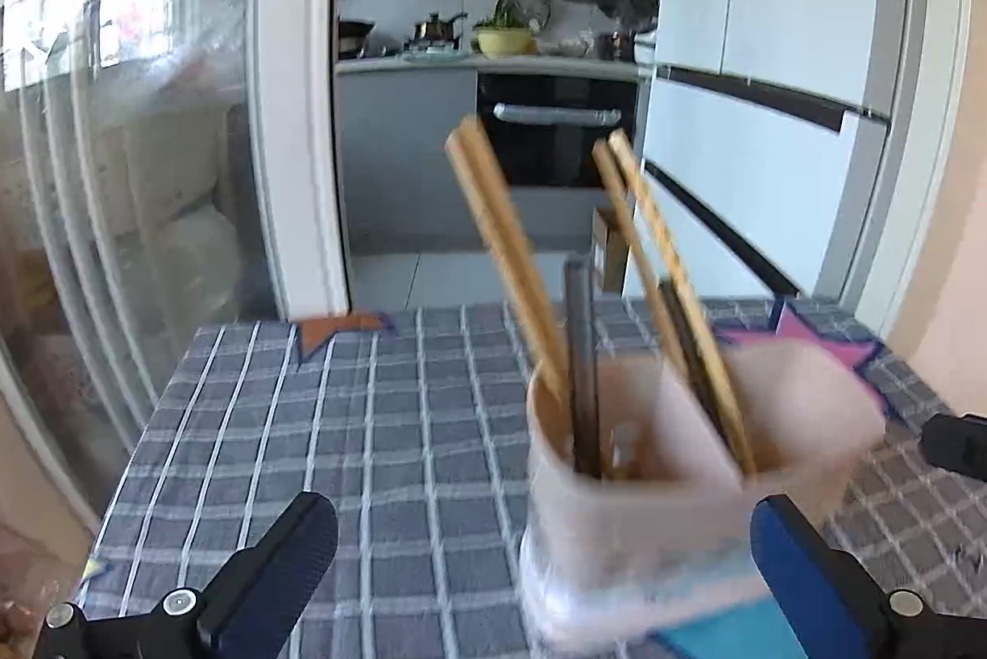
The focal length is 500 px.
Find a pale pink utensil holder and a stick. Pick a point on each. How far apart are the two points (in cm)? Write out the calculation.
Pale pink utensil holder: pixel (602, 535), depth ≈ 16.7 cm
Stick: pixel (669, 342), depth ≈ 21.7 cm
Offset in the image plane ≈ 7.8 cm
Depth offset = 21.7 - 16.7 = 5.0 cm
Straight-line distance = sqrt(offset in the image plane^2 + depth offset^2) = sqrt(7.8^2 + 5.0^2) = 9.3 cm
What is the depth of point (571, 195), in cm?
187.5
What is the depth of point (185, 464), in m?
0.30
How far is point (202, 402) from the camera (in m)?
0.36
